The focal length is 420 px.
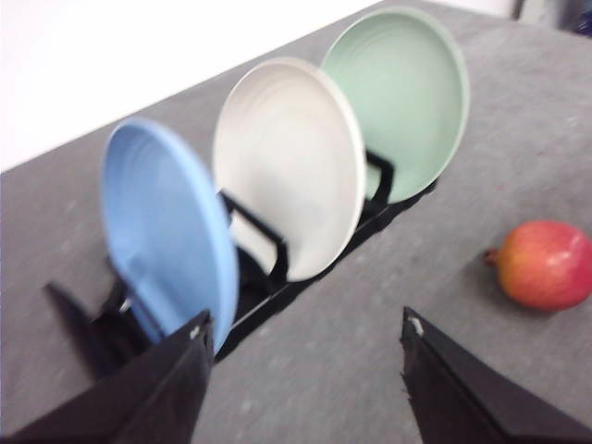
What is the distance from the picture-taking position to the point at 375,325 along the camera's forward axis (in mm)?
399

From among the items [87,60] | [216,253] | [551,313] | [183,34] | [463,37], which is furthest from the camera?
[463,37]

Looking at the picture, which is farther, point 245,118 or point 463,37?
point 463,37

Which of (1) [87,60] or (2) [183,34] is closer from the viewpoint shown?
(1) [87,60]

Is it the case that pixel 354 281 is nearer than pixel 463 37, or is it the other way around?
pixel 354 281

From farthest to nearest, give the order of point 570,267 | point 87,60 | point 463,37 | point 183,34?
point 463,37, point 183,34, point 87,60, point 570,267

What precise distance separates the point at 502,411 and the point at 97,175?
0.633 meters

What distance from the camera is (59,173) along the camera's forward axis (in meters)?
0.614

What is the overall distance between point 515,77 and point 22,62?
75.6 centimetres

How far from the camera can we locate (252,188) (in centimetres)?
46.5

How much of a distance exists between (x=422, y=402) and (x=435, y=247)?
0.373 m

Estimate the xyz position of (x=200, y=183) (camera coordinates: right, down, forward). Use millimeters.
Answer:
(-73, -25, 283)

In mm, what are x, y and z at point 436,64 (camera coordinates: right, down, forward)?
(131, -161, 432)

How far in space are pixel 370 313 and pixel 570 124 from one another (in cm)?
43.5

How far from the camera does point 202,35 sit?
2.429 ft

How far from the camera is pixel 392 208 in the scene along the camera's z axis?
48.4cm

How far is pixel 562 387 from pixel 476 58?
0.617 meters

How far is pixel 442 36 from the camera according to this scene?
1.353ft

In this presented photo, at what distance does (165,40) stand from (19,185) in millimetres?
319

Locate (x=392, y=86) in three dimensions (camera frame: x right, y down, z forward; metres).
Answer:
(0.096, -0.153, 0.476)

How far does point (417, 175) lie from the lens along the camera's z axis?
0.460m

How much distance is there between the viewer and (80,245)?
1.668 feet

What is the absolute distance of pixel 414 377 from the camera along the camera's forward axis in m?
0.110
